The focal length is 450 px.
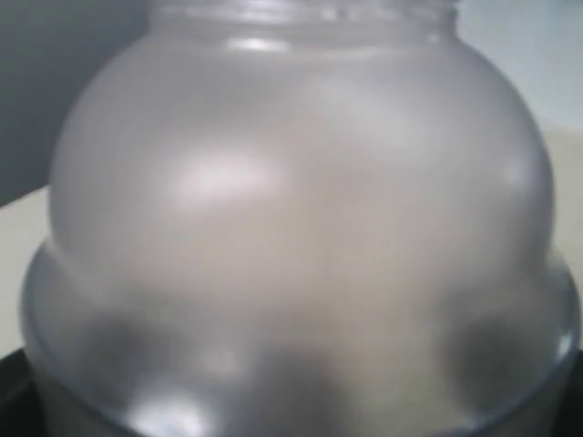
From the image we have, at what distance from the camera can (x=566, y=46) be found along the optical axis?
1.04 meters

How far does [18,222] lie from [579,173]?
0.72 metres

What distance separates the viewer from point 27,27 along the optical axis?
760mm

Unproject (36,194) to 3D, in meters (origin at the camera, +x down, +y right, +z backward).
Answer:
(-0.005, -0.325, -0.582)

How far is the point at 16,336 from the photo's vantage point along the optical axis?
15.57 inches

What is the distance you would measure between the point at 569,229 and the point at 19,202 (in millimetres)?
661

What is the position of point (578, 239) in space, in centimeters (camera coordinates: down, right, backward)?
(4.6, 32.2, -50.5)

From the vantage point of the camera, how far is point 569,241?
0.50 m

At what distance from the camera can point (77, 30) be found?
821mm

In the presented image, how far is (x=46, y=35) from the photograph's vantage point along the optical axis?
786mm

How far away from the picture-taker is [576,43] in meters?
1.05

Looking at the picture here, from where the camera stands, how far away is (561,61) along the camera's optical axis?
95.8cm

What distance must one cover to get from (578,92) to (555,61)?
0.17m

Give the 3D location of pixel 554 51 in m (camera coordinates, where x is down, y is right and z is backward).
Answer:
(-0.327, 0.588, -1.008)

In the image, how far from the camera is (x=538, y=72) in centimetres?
90.4
